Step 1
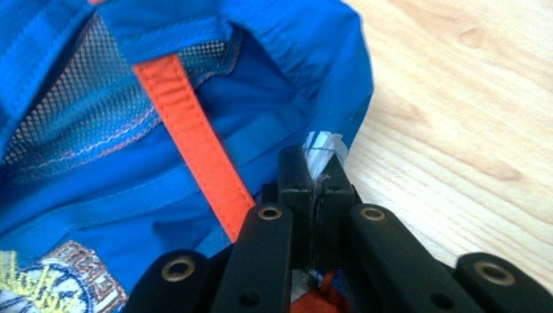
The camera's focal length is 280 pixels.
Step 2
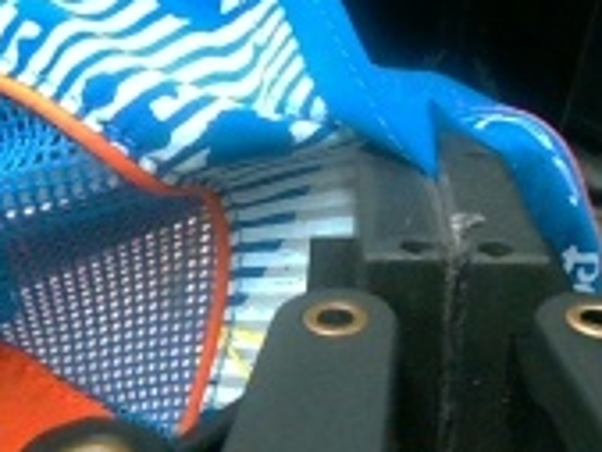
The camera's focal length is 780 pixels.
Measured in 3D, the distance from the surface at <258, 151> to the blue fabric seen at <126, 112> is 0.8 inches.
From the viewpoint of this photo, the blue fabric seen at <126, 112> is 4.2 inches away.
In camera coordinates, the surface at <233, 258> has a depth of 4.6 inches.
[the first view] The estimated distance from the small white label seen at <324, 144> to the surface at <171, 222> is 2.2 inches.
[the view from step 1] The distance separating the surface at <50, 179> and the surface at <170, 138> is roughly 1.5 inches.
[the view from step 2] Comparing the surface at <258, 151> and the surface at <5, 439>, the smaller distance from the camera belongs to the surface at <258, 151>.
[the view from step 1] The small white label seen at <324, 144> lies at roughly 3.7 inches from the camera.
